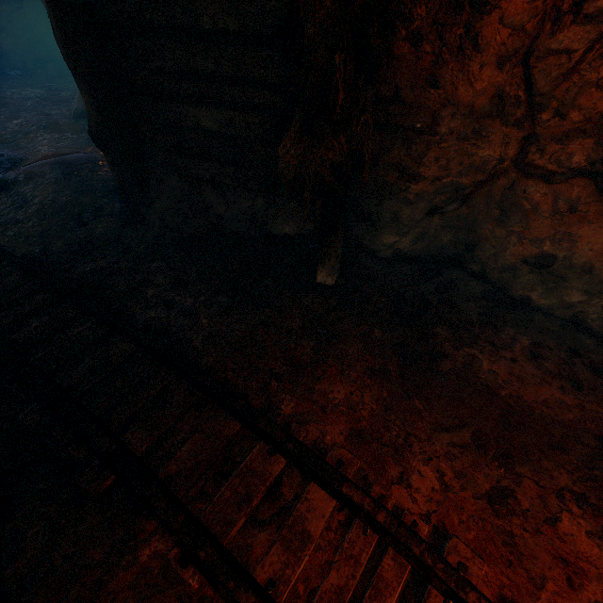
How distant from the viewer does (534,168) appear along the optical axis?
9.12 feet

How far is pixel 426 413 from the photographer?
2512mm

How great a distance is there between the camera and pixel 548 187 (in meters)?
2.81

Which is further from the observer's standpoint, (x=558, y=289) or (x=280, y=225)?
(x=280, y=225)

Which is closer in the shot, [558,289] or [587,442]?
[587,442]

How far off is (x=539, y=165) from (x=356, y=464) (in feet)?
9.98

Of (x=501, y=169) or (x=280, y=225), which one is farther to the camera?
(x=280, y=225)

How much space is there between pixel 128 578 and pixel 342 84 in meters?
3.32

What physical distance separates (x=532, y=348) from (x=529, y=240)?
1106 mm

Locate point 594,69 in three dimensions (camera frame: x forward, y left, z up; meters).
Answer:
(2.20, -2.14, 1.69)

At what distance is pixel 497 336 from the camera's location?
3.09 meters

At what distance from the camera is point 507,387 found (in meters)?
2.69

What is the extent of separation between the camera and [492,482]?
211cm

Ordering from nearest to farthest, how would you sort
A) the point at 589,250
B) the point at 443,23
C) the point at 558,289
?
the point at 443,23
the point at 589,250
the point at 558,289

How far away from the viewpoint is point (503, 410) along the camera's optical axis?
2.56 meters

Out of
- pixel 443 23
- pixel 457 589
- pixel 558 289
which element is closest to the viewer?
pixel 457 589

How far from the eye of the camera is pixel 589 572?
173cm

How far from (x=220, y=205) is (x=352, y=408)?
3.04 meters

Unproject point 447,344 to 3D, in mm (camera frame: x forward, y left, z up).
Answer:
(3059, -1477, -435)

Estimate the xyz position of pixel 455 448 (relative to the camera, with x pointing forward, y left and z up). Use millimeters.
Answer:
(2311, -1181, -1123)

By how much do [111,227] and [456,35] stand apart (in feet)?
14.0

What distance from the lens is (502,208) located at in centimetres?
310

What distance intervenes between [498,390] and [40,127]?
34.0 ft
